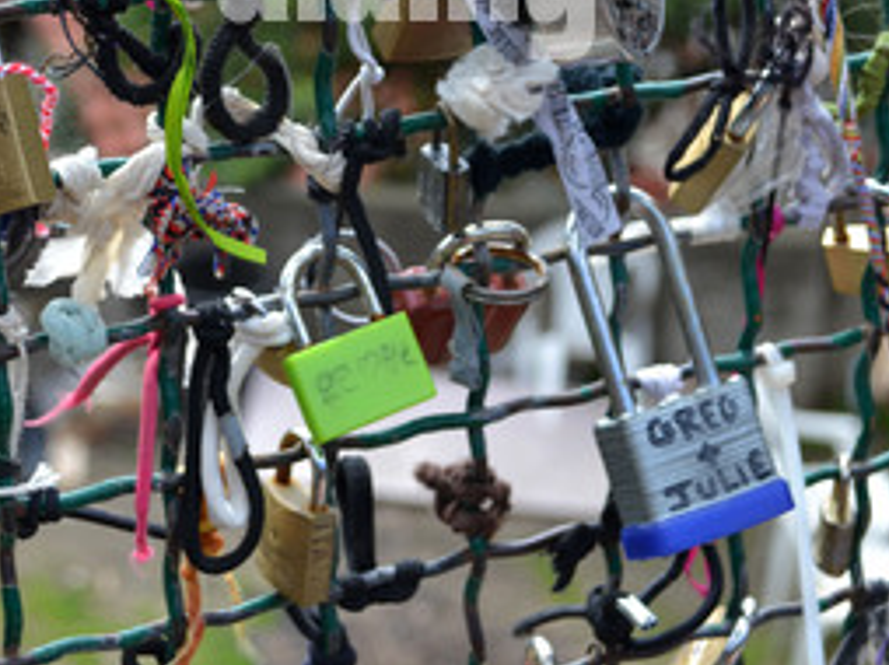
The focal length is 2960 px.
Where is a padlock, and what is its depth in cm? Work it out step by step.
Pixel: (677, 435)
Edges: (631, 190), (712, 540)
Span in pixels = sqrt((712 - 631)^2 + (540 - 190)^2) = 359 px
Physical span ≈ 9.0 cm
Depth = focal length * physical span / span in pixels = 2960 * 9.0 / 359 = 74.2 cm
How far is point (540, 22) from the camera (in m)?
0.73
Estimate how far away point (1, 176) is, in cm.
68.0
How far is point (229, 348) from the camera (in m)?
0.75
